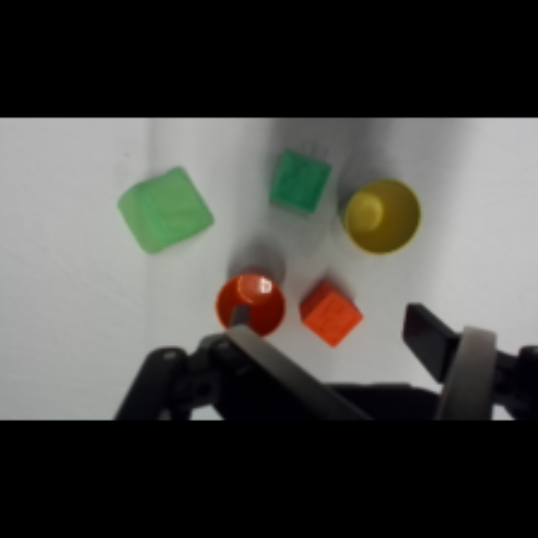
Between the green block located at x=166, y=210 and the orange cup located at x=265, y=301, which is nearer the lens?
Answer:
green block
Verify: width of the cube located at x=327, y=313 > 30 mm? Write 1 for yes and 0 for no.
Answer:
1
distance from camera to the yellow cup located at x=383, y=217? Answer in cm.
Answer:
37.8
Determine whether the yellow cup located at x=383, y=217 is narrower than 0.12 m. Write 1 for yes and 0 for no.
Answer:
1
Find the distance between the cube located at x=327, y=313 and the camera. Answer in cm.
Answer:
36.3
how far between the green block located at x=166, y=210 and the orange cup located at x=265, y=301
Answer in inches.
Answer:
6.9
